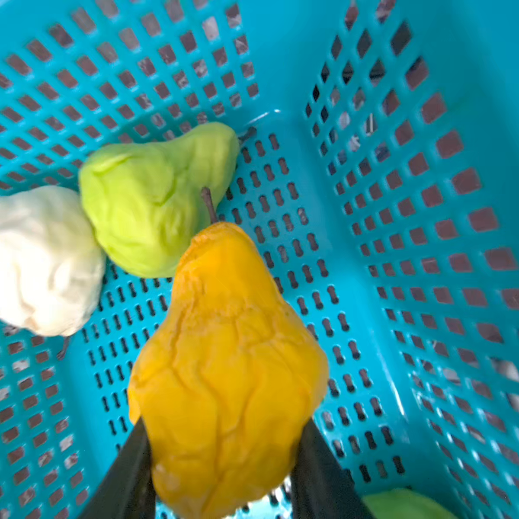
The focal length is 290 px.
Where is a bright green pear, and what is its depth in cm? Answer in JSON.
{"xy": [140, 182], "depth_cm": 12.4}
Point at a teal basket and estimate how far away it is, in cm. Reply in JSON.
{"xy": [432, 199], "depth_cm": 9.6}
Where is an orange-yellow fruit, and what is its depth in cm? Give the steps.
Position in the image: (227, 388)
Opposite edges: (146, 344), (310, 416)
Span in the image = √((310 - 146)² + (416 - 344)²) = 179 px
Physical span ≈ 5.0 cm
Depth = focal length × physical span / span in the image = 290 × 5.0 / 179 = 8.1 cm
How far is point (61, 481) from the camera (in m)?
0.17
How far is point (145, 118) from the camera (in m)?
0.15
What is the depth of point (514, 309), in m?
0.08
